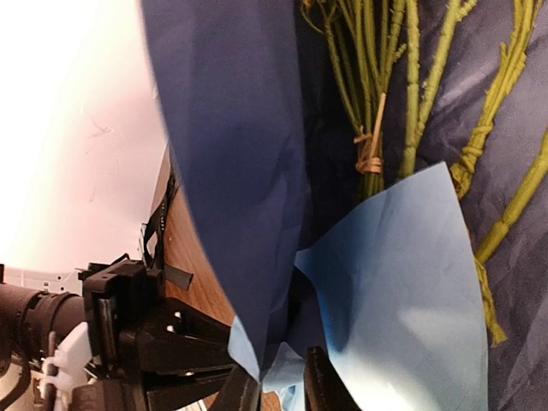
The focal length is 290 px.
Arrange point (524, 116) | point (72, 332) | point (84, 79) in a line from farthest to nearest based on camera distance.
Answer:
point (84, 79) > point (72, 332) > point (524, 116)

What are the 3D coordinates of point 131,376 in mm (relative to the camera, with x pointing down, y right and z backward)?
(85, -72, -113)

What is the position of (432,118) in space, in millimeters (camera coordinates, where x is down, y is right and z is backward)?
(-40, 73, -120)

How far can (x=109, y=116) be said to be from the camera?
54.8 centimetres

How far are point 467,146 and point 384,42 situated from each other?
0.260 feet

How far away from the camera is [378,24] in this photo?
5.58 inches

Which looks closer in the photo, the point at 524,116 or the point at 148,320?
the point at 524,116

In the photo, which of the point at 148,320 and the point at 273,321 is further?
the point at 148,320

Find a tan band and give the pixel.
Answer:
(370,154)

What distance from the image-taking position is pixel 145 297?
0.148m

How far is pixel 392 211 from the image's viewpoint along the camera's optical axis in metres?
0.127

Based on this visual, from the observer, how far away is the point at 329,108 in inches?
6.80

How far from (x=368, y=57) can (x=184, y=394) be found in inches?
8.24

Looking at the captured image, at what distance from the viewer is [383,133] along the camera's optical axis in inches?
5.53

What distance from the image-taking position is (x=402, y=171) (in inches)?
5.05

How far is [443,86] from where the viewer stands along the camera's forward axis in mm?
116

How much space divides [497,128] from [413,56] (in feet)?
0.186

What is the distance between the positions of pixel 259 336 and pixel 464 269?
0.083m

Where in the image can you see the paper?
(231, 128)
